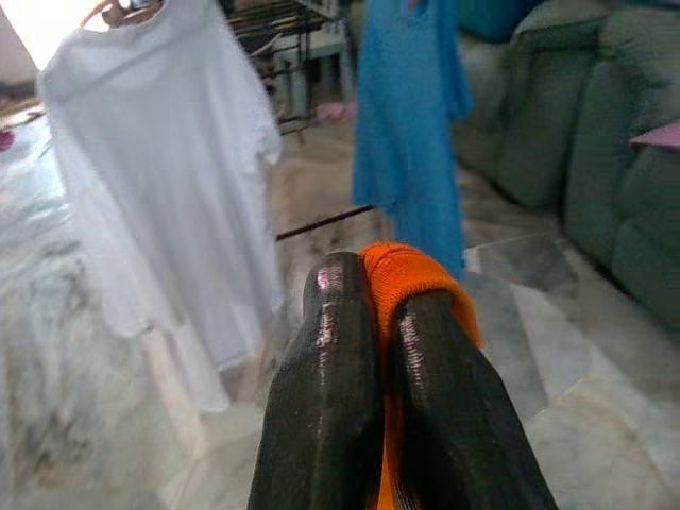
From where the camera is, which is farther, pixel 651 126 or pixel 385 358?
pixel 651 126

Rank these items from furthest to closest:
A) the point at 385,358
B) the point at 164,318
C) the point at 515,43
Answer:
the point at 515,43, the point at 164,318, the point at 385,358

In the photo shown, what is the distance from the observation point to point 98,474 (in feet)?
2.69

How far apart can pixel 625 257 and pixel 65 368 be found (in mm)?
1298

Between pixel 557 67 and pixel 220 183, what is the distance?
793 millimetres

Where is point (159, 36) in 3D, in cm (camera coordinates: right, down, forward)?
(-23.2, -27.8, 53.6)

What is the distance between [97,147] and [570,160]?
3.236ft

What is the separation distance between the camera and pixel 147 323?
60.6 cm

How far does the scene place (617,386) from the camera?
33.50 inches

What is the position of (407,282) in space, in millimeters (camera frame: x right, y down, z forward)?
(11, 5, 77)

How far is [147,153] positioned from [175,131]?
52 millimetres

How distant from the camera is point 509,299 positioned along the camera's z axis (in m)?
1.02

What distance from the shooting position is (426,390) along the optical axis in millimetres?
61

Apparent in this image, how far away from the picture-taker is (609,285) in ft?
3.35

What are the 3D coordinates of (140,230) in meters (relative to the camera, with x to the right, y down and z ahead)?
(-0.274, -0.035, 0.575)

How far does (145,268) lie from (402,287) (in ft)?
1.86

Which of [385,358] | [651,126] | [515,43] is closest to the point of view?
[385,358]

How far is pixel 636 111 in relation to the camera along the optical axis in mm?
824

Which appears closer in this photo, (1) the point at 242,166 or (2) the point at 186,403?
(1) the point at 242,166

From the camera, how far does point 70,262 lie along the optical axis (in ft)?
4.28

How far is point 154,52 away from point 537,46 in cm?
82.9

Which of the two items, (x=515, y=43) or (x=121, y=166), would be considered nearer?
(x=121, y=166)

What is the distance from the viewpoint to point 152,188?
23.60 inches
